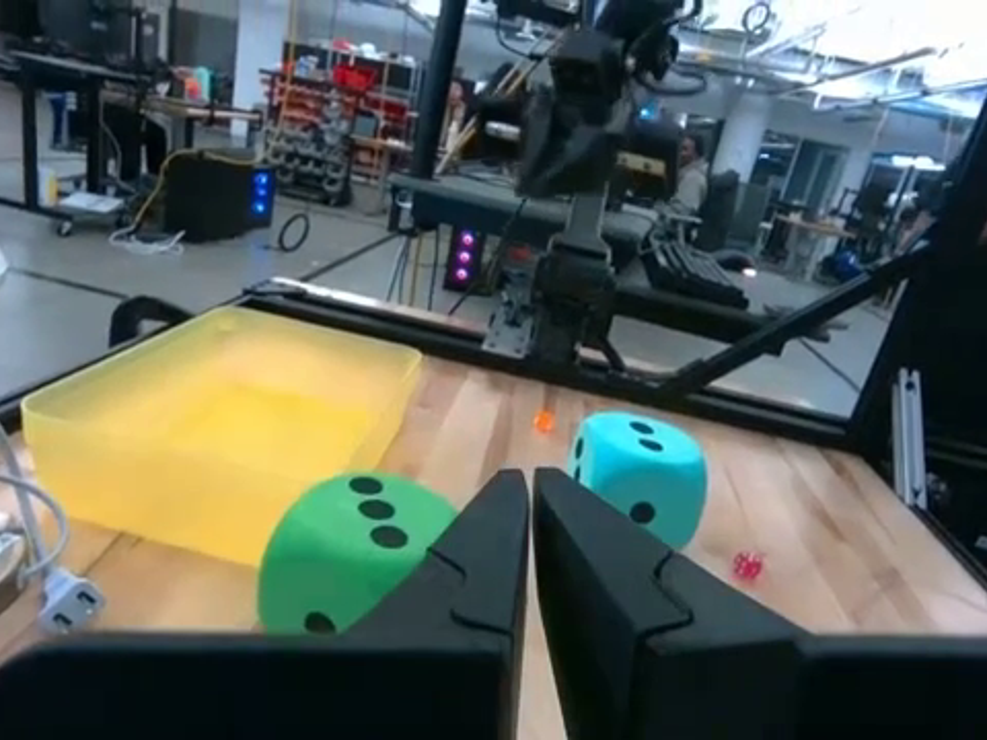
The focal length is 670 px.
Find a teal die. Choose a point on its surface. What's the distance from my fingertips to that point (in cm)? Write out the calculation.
Where the fingertips would meet: pixel (532, 493), depth: about 11.0 cm
Teal die: pixel (636, 463), depth: about 42.3 cm
Forward = object depth - fingertip depth = 42.3 - 11.0 = 31.3 cm
Right of the fingertips: about 9.5 cm
Down from the fingertips: about 3.6 cm
Straight-line distance = sqrt(forward^2 + right^2 + down^2) = sqrt(31.3^2 + 9.5^2 + 3.6^2) = 32.9 cm
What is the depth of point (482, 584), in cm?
6.6
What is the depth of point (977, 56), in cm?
399.6
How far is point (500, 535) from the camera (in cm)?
7.9
